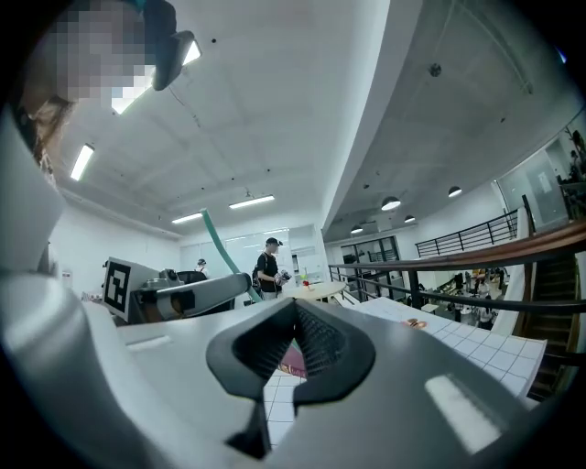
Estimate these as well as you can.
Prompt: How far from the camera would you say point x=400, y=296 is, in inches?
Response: About 168.3 in.

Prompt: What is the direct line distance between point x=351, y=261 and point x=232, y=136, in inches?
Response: Approximately 228.7 in.

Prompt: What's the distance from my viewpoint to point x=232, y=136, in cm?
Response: About 236.7 cm.

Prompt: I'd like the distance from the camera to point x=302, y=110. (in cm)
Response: That's 206.6 cm.

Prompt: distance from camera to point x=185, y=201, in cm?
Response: Its depth is about 396.1 cm.

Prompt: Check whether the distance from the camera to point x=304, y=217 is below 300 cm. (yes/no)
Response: no

